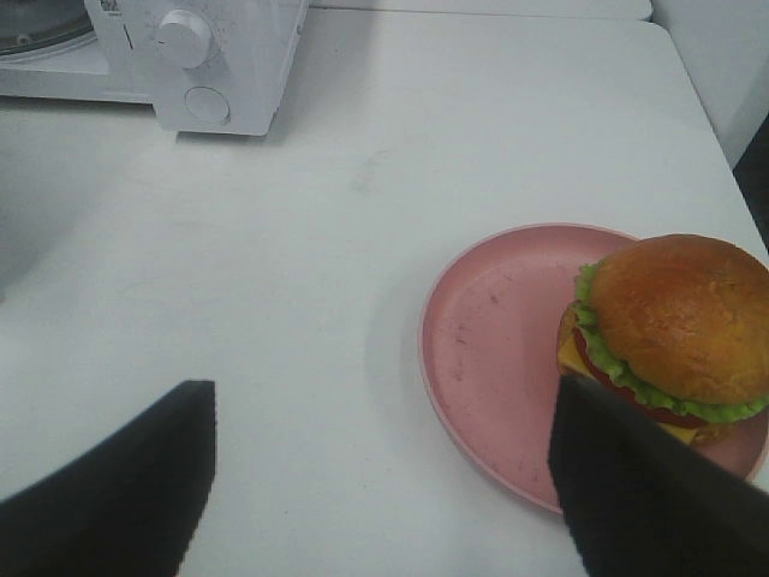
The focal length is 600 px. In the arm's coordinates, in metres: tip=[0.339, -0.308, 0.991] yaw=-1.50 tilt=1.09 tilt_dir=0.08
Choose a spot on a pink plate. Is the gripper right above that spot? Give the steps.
Pink plate: at (493, 349)
Where the gripper would land: below the picture
Gap right in the picture ≈ 0.077 m
Gap up in the picture ≈ 0.164 m
Picture right, in the arm's axes = (cos(yaw), sin(yaw)) = (cos(-1.50), sin(-1.50)) = (0.071, -0.997)
Picture up, in the arm's axes = (-sin(yaw), cos(yaw)) = (0.997, 0.071)
Move = gap right × picture right + gap up × picture up = 0.077 × (0.071, -0.997) + 0.164 × (0.997, 0.071) = (0.169, -0.065) m
Goal = tip + move = (0.339, -0.308) + (0.169, -0.065) = (0.508, -0.373) m
Distance to move = √(0.169² + (-0.065)²) = 0.181 m
Lined up (within 0.02 m)? 0.181 ≥ 0.02, so no
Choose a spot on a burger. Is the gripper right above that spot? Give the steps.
Burger: at (669, 341)
Where the gripper would land: below the picture
Gap right in the picture ≈ 0.148 m
Gap up in the picture ≈ 0.116 m
Picture right, in the arm's axes = (cos(yaw), sin(yaw)) = (cos(-1.50), sin(-1.50)) = (0.071, -0.997)
Picture up, in the arm's axes = (-sin(yaw), cos(yaw)) = (0.997, 0.071)
Move = gap right × picture right + gap up × picture up = 0.148 × (0.071, -0.997) + 0.116 × (0.997, 0.071) = (0.126, -0.139) m
Goal = tip + move = (0.339, -0.308) + (0.126, -0.139) = (0.465, -0.447) m
Distance to move = √(0.126² + (-0.139)²) = 0.188 m
Lined up (within 0.02 m)? 0.188 ≥ 0.02, so no
